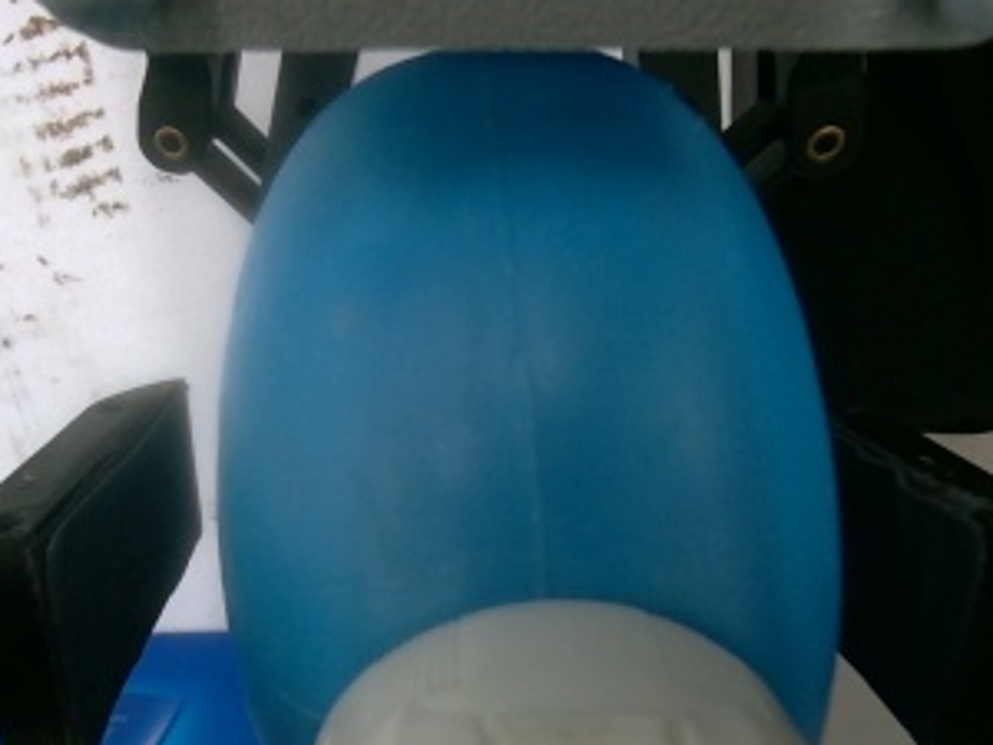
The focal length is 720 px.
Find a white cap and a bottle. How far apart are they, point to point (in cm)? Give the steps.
White cap: pixel (564, 703), depth ≈ 5.2 cm
Bottle: pixel (531, 369), depth ≈ 6.3 cm
Offset in the image plane ≈ 2.5 cm
Depth offset = 6.3 - 5.2 = 1.1 cm
Total distance = √(offset in the image plane² + depth offset²) = √(2.5² + 1.1²) = 2.7 cm
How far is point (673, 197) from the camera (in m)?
0.066
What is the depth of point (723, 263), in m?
0.065
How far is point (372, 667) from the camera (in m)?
0.061
